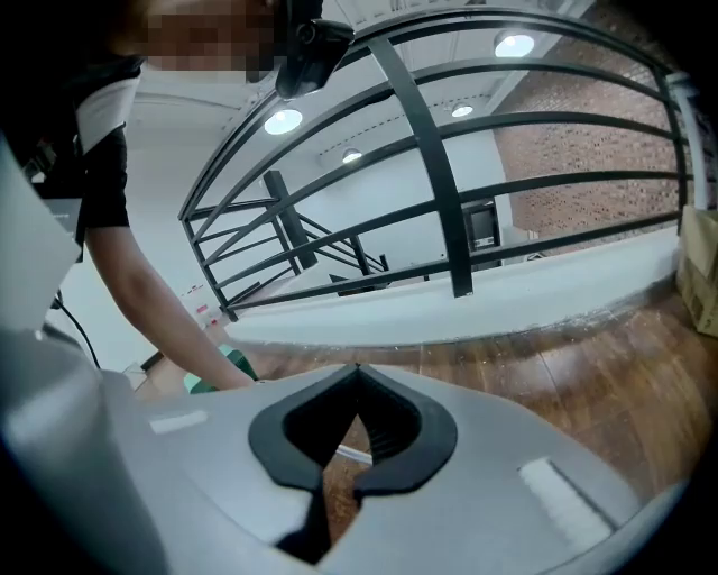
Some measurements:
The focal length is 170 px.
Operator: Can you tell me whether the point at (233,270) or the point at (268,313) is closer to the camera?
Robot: The nearer one is the point at (268,313).
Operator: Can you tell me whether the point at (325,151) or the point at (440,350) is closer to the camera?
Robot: The nearer one is the point at (440,350).
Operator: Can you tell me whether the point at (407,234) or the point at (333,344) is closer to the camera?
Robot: The nearer one is the point at (333,344).
